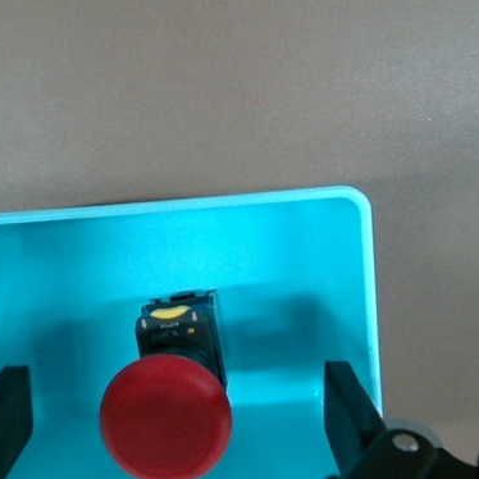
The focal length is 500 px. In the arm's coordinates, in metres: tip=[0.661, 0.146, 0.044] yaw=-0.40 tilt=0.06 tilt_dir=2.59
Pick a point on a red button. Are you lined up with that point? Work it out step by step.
Red button: pixel (165, 422)
Where the gripper would land: (180, 375)
Offset right in the picture: about -0.001 m
Offset up in the picture: about -0.002 m
Picture right, in the arm's axes = (cos(yaw), sin(yaw)) = (cos(-0.40), sin(-0.40)) = (0.921, -0.389)
Picture up, in the arm's axes = (-sin(yaw), cos(yaw)) = (0.389, 0.921)
Move = offset right * picture right + offset up * picture up = -0.001 * (0.921, -0.389) + (-0.002) * (0.389, 0.921) = (-0.002, -0.001) m
Target = tip + move = (0.661, 0.146) + (-0.002, -0.001) = (0.659, 0.145) m
Distance to move = sqrt((-0.002)^2 + (-0.001)^2) = 0.002 m
Lined up (within 0.02 m)? 0.002 < 0.02, so yes
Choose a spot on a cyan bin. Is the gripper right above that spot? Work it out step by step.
Cyan bin: pixel (118, 247)
Where the gripper would land: (180, 375)
Offset right in the picture: about -0.032 m
Offset up in the picture: about 0.033 m
Picture right, in the arm's axes = (cos(yaw), sin(yaw)) = (cos(-0.40), sin(-0.40)) = (0.921, -0.389)
Picture up, in the arm's axes = (-sin(yaw), cos(yaw)) = (0.389, 0.921)
Move = offset right * picture right + offset up * picture up = -0.032 * (0.921, -0.389) + 0.033 * (0.389, 0.921) = (-0.017, 0.043) m
Target = tip + move = (0.661, 0.146) + (-0.017, 0.043) = (0.644, 0.189) m
Distance to move = sqrt((-0.017)^2 + 0.043^2) = 0.046 m
Lined up (within 0.02 m)? 0.046 >= 0.02, so no
